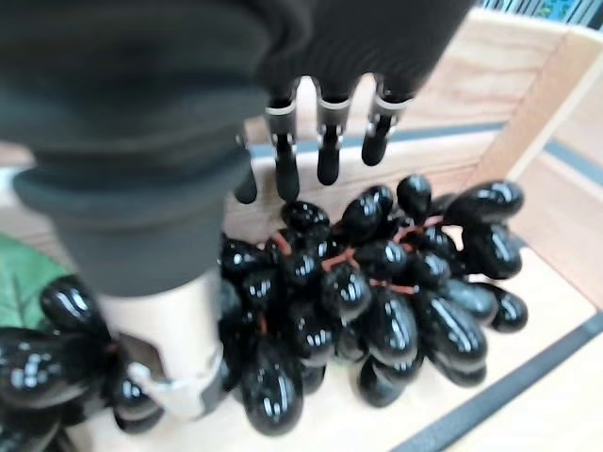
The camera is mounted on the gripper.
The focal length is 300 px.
Estimate depth: the surface at (324, 60). Don't use digits.

seven centimetres

Guess how far the surface at (81, 279) is from the lens. Don't use digits.

six centimetres

Tell me the distance from the viewpoint to the surface at (275, 71). Don't use digits.

seven centimetres

